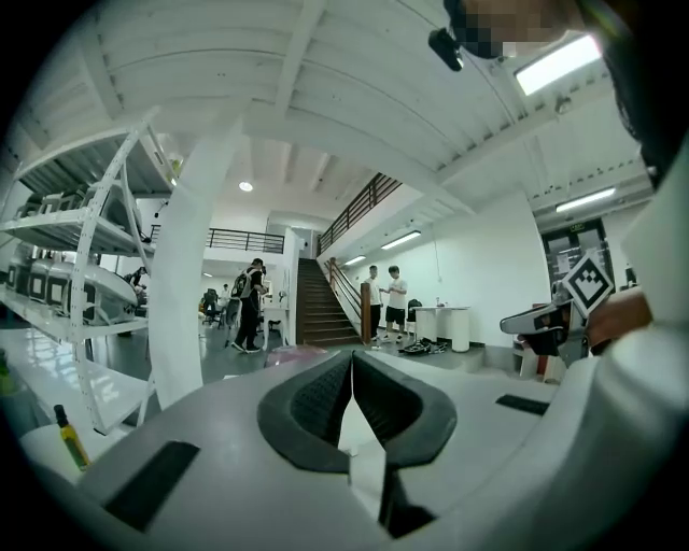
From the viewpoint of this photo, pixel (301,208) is 7.31 metres away.
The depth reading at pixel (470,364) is 1.84 metres.
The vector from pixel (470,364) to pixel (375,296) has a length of 2.34 metres.
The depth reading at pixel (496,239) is 2.15 metres.
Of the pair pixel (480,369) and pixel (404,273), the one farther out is pixel (404,273).
